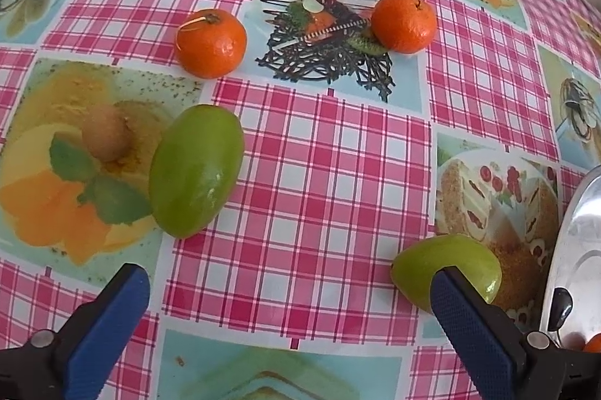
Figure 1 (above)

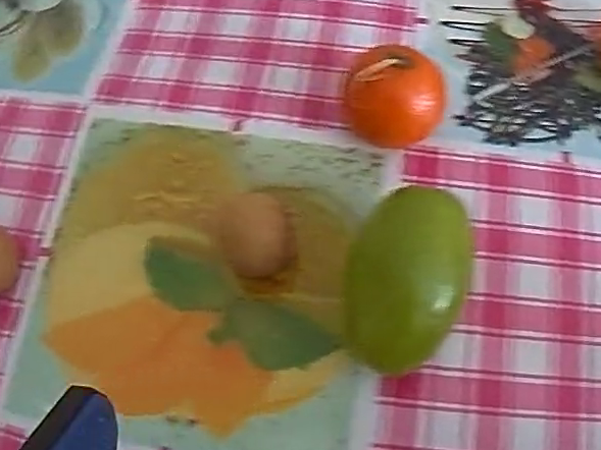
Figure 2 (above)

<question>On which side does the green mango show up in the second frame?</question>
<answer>Right.</answer>
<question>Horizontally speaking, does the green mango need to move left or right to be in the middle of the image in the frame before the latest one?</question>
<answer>Right.</answer>
